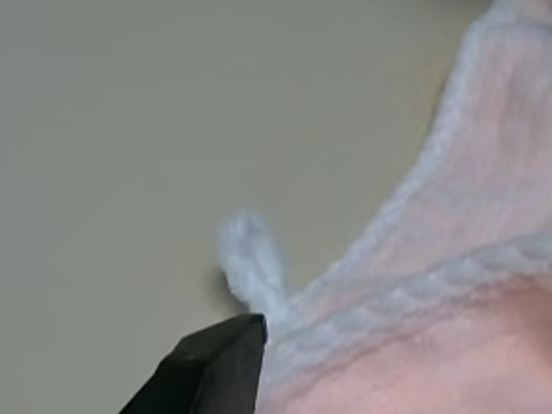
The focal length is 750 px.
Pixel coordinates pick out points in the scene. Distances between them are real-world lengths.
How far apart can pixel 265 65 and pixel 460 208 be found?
123mm

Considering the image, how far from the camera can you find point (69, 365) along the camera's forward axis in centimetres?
21.2

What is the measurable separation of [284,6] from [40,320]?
19.9cm

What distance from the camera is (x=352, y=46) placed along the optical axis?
329 mm

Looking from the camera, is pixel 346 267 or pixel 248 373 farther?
pixel 346 267

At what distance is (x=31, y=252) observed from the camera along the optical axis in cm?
25.0

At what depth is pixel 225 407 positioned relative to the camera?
104 mm

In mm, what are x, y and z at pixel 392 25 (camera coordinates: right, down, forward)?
(53, -81, 340)

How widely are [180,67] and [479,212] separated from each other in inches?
5.98

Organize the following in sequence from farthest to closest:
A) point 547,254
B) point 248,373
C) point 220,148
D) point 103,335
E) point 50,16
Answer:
point 50,16 > point 220,148 > point 103,335 > point 547,254 > point 248,373

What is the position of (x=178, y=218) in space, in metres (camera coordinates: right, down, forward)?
(-0.031, 0.004, 0.254)

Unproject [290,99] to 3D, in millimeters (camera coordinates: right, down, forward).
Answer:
(6, -42, 302)

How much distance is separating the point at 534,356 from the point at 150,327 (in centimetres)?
10.8

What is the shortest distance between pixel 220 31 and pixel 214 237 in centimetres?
13.6

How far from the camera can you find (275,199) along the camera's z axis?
25.6 centimetres

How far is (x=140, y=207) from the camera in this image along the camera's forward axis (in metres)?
0.26

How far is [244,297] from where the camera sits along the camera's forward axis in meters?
0.21

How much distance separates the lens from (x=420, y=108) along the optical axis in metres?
0.29

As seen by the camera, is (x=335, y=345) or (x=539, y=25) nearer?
(x=335, y=345)

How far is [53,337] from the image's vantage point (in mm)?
221

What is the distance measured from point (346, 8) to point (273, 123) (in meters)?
0.10

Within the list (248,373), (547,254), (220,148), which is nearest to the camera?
(248,373)
